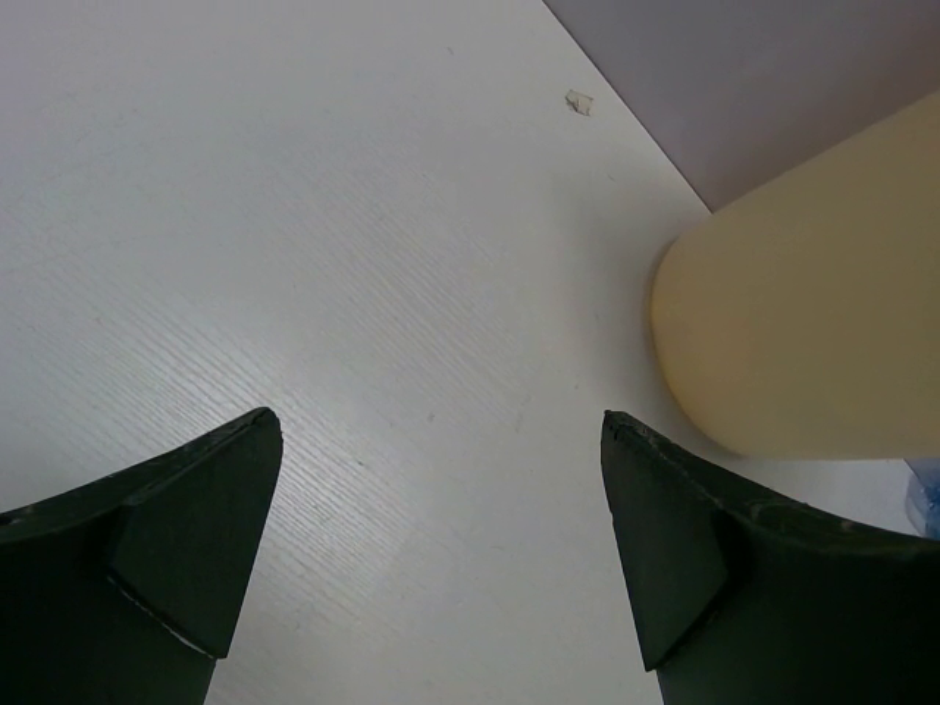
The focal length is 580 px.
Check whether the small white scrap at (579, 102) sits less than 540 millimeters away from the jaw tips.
yes

